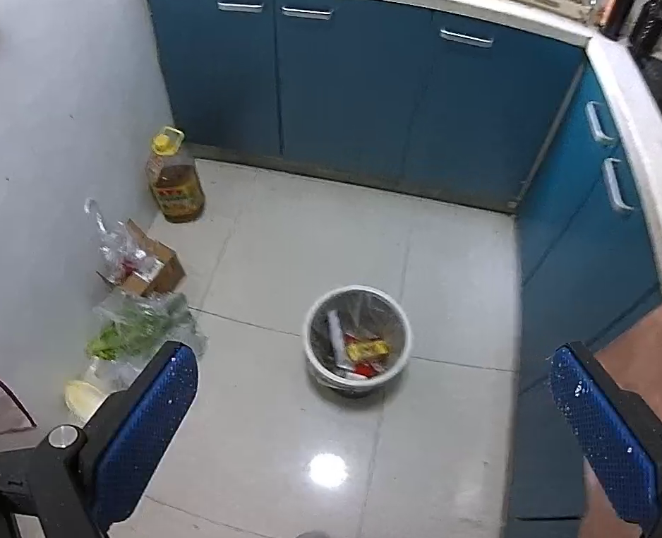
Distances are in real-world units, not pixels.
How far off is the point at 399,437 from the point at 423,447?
7.3cm

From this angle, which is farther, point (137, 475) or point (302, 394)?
point (302, 394)

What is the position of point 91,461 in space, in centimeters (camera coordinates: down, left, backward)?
(4.0, 4.8, -7.1)

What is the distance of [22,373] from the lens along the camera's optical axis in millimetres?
835

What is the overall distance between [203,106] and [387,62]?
640 mm

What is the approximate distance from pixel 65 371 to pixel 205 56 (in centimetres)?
99.3

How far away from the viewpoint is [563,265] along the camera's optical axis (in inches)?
35.31

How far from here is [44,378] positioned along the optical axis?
0.925 meters

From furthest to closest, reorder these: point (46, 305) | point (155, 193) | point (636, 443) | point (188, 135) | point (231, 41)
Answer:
1. point (188, 135)
2. point (155, 193)
3. point (231, 41)
4. point (46, 305)
5. point (636, 443)

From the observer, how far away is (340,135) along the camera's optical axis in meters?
1.288

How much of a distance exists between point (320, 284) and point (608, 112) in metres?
0.924

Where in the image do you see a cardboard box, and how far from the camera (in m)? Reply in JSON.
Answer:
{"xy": [149, 265], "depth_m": 1.152}

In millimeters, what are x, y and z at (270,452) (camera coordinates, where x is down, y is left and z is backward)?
(486, 163, -1051)

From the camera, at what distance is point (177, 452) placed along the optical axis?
3.404 ft

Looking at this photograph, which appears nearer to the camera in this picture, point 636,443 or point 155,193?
point 636,443

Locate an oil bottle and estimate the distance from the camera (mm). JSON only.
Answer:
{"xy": [174, 181], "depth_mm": 1268}

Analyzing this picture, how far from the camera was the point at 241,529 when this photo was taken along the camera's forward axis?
943 mm

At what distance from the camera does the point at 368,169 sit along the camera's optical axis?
139.5 centimetres

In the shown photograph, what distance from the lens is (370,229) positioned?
1.418 meters
